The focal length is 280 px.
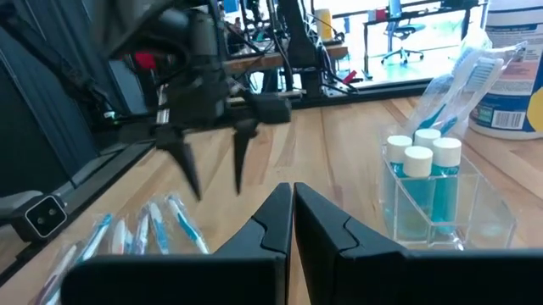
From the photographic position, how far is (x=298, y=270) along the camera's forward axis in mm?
267

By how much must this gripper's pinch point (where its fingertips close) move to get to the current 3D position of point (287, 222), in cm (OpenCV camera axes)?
(-0.6, 0.0, -3.7)

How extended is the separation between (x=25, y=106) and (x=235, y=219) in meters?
2.558

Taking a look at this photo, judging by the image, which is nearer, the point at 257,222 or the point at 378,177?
the point at 257,222

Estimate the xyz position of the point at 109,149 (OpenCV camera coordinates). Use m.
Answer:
(-1.738, -0.017, 2.983)

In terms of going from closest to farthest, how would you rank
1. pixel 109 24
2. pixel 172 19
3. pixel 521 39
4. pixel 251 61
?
pixel 109 24 → pixel 172 19 → pixel 521 39 → pixel 251 61

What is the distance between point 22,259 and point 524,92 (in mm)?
691

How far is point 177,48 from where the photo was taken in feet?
0.887

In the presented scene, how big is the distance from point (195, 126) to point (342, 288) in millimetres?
258

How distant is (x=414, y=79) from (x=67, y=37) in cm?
301.0

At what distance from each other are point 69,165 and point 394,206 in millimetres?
2903

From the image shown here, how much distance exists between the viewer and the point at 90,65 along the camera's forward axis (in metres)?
2.771

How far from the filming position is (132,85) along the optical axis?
338.8cm

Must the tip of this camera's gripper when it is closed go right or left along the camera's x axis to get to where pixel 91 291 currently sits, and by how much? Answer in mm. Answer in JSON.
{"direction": "left", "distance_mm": 33}

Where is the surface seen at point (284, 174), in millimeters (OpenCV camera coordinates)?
(23, 35, 428)

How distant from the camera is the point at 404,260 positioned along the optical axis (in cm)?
3.7

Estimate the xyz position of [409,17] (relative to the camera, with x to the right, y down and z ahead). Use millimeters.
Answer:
(1817, -1738, 3559)

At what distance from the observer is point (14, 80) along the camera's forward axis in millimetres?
2031

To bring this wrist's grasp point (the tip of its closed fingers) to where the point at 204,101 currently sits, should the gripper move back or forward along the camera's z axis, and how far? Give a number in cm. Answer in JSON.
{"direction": "forward", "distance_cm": 15.2}

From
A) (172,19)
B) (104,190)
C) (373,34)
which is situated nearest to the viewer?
(172,19)

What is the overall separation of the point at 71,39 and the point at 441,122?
323.7cm

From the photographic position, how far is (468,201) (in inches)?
11.43

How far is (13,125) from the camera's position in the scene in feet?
6.548

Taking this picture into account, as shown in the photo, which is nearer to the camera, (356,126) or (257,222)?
(257,222)

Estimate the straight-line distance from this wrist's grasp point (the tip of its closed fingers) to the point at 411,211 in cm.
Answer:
18.6

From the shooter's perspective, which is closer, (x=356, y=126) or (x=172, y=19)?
(x=172, y=19)

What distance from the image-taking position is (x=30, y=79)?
2140mm
